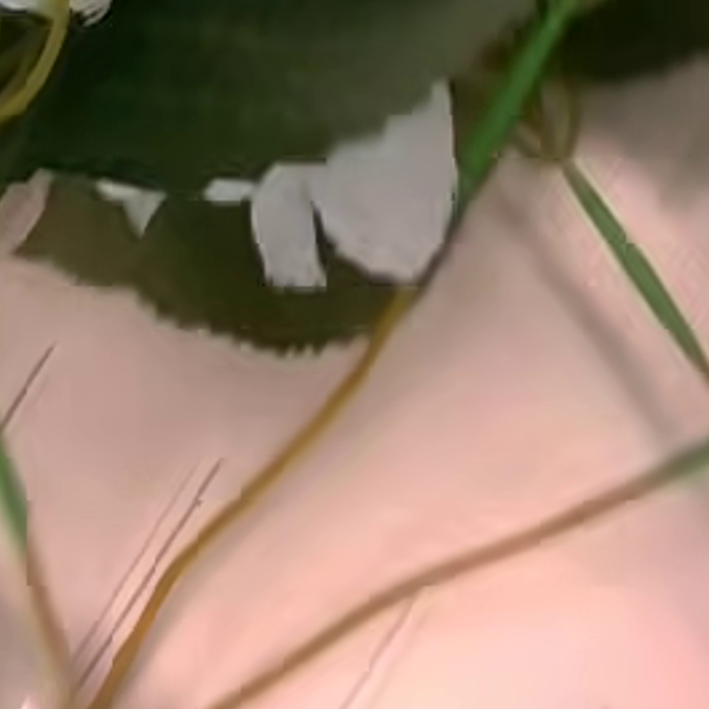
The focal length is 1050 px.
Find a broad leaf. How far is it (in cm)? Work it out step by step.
Position in the image: (185, 260)
Edges: (48, 198), (365, 329)
Span in the image = sqrt((365 - 48)^2 + (329 - 198)^2) = 343 px
True span: about 8.4 cm
Depth = focal length * true span / span in the image = 1050 * 8.4 / 343 = 25.7 cm
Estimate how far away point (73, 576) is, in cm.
25.3
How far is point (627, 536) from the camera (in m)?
0.237
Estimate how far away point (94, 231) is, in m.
0.256
